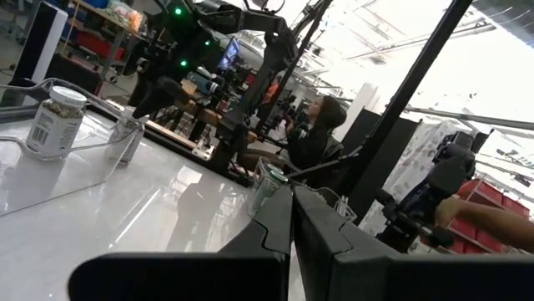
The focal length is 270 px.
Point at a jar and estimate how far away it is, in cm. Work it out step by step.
Position in the image: (58, 118)
Edges: (44, 153), (70, 89)
Apparent size = √((70 - 44)² + (153 - 89)²) = 69 px
Physical size ≈ 10.7 cm
Depth = focal length · physical size / apparent size = 270 · 10.7 / 69 = 41.9 cm
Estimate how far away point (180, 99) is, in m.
0.48
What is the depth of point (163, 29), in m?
0.46
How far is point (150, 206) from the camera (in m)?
0.46
